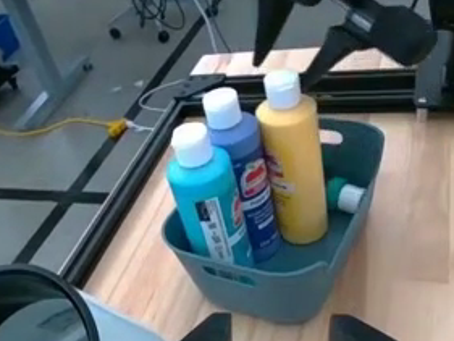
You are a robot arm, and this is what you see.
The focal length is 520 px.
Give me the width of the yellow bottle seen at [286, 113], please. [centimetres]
Around 4.4 cm across.
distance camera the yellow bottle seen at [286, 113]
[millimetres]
Estimated at 413 mm.
